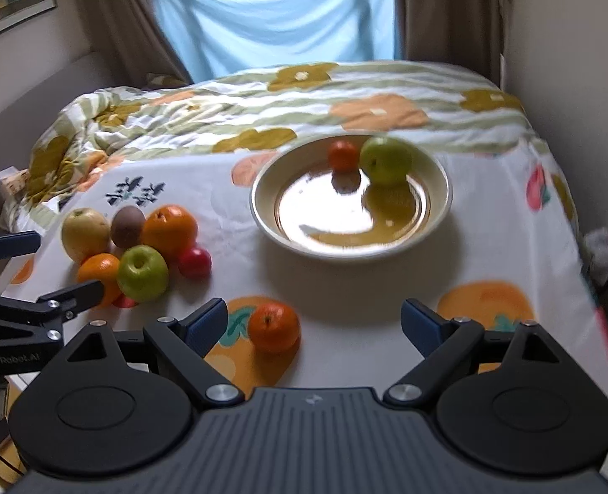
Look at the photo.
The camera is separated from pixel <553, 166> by fifty-one centimetres.
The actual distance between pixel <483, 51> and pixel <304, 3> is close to ninety centimetres.
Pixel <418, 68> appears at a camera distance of one hundred centimetres.
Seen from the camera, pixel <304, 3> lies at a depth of one hundred twenty centimetres.
